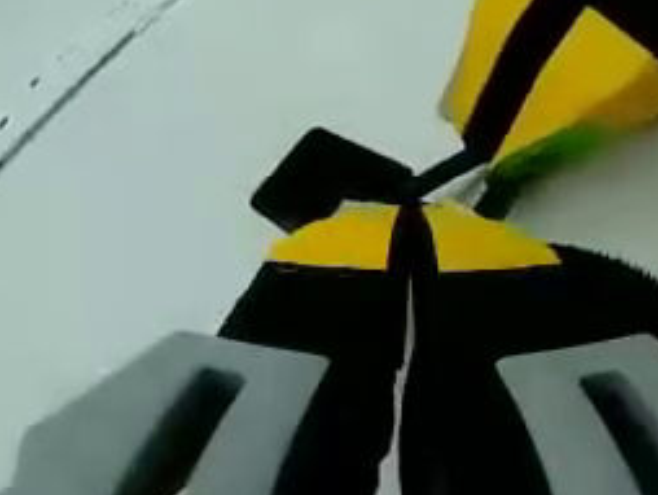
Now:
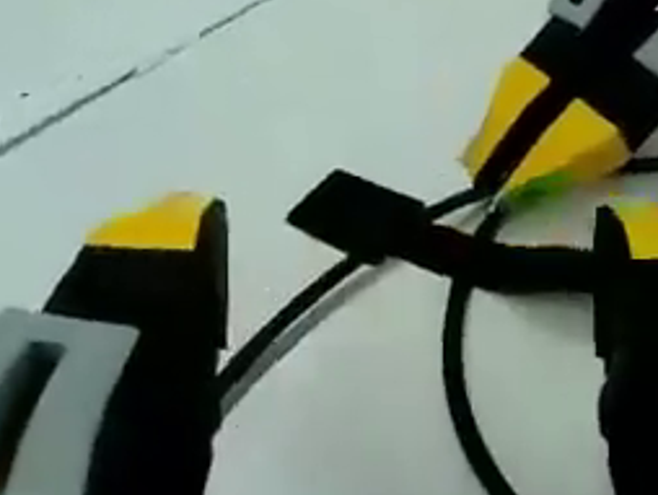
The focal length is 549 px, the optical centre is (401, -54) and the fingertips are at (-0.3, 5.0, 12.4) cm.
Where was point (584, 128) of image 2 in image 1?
[601, 53]
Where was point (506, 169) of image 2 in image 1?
[501, 123]
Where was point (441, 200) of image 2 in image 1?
[431, 168]
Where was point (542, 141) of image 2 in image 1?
[543, 77]
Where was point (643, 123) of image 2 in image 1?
out of view
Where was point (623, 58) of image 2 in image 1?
out of view
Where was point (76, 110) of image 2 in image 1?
[81, 88]
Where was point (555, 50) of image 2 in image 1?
out of view
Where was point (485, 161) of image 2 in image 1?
[472, 112]
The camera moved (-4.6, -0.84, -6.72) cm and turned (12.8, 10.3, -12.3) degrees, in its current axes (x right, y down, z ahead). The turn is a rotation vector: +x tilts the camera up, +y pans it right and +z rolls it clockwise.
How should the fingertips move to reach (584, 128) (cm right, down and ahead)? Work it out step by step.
In image 1: (601, 53)
Lens distortion: noticeable, but triangulation still works here
Without the rotation = (601, 53) rotated by (-12.8, -10.3, 12.3) degrees = (465, 212)
Shift in x = 465 − 584 = -119 px
Pixels from centre = 465 − 401 = 64 px
Depth = (focal length × move right − pixels from centre × move ahead) / shift = (549 × (-4.6) − 64 × (-6.72)) / (-119) = (-2525.4 − (-430.08)) / (-119) = -2095.32 / (-119) = 17.6 cm
Right of the camera ≈ 6.4 cm
Down from the camera ≈ 6.3 cm
From the fingertips = (right, down, depth) − fingertips = (6.4, 6.3, 17.6) − (-0.3, 5.0, 12.4) = (6.7, 1.3, 5.2) cm
Between the fingers? no
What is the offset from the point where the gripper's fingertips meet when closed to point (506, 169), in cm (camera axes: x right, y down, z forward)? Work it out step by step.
In image 1: (501, 123)
Lens distortion: noticeable, but triangulation still works here
Without the rotation = (501, 123) rotated by (-12.8, -10.3, 12.3) degrees = (349, 277)
Shift in x = 349 − 506 = -157 px
Pixels from centre = 349 − 401 = -52 px
Depth = (focal length × move right − pixels from centre × move ahead) / shift = (549 × (-4.6) − (-52) × (-6.72)) / (-157) = (-2525.4 − 349.44) / (-157) = -2874.84 / (-157) = 18.3 cm
Right of the camera ≈ 3.8 cm
Down from the camera ≈ 8.0 cm
From the fingertips = (right, down, depth) − fingertips = (3.8, 8.0, 18.3) − (-0.3, 5.0, 12.4) = (4.1, 3.0, 5.9) cm
Between the fingers? no
